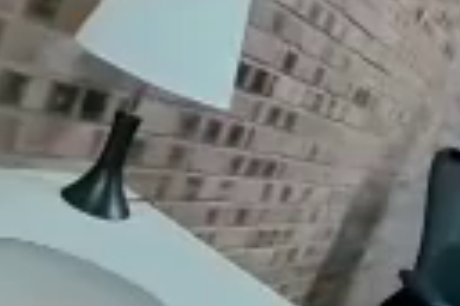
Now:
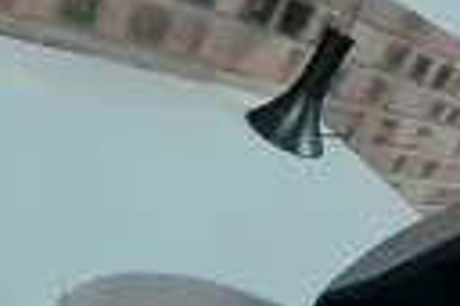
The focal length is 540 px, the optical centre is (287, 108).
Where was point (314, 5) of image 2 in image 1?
[109, 91]
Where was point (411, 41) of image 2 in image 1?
[199, 110]
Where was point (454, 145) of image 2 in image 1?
[259, 192]
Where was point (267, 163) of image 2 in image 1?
[80, 228]
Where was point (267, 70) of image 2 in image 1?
[75, 151]
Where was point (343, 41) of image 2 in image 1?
[132, 121]
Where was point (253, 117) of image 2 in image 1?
[66, 193]
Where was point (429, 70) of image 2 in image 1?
[221, 131]
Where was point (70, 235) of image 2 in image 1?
out of view
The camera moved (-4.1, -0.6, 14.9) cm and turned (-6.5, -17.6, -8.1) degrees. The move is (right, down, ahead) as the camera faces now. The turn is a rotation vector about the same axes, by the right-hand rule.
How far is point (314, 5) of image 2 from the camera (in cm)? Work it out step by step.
Match in image 1: (109, 91)
Lens distortion: too large to triangulate
Depth ≈ 66.2 cm
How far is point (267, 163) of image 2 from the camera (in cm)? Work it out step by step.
Match in image 1: (80, 228)
Lens distortion: too large to triangulate
Depth ≈ 52.5 cm
